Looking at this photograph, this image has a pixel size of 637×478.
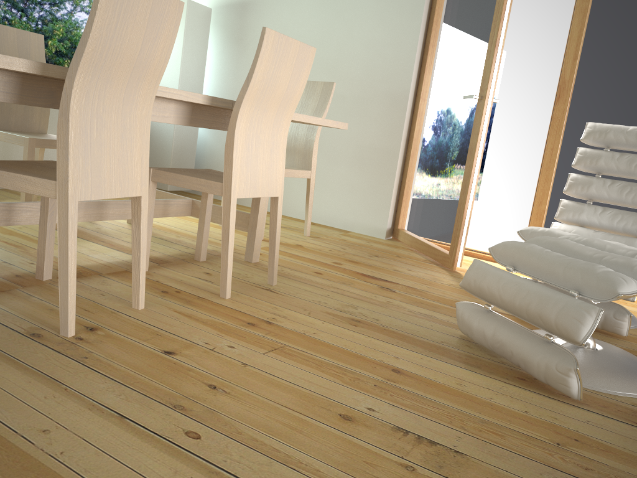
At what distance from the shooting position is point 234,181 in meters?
2.08

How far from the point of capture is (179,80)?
4.35 metres

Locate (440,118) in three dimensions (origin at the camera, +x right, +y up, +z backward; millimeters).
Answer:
(792, 672, -3571)

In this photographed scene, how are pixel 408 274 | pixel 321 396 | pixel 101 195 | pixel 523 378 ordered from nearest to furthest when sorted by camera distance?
1. pixel 321 396
2. pixel 101 195
3. pixel 523 378
4. pixel 408 274

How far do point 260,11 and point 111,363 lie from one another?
362cm

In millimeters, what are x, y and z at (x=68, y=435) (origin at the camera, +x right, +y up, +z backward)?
(-507, -431, -1118)

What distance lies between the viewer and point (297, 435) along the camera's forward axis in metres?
1.24

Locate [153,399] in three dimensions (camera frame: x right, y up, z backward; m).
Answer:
(-0.39, -0.42, -1.30)

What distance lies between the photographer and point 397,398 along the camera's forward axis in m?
1.50

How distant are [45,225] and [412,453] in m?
1.51

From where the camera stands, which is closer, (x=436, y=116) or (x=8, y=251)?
(x=8, y=251)

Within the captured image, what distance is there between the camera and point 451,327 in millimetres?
2194

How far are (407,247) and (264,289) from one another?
5.64ft

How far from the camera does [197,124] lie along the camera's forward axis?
2.26 metres

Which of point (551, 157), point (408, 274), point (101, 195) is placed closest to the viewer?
point (101, 195)

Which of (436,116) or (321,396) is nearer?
(321,396)

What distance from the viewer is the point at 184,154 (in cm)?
456

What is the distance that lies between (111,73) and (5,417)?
0.94 metres

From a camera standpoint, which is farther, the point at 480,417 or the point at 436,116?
the point at 436,116

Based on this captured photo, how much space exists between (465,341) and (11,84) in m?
1.73

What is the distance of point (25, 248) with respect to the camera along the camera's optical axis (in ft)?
7.91

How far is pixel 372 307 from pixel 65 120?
1373mm

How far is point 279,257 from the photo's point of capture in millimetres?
2952
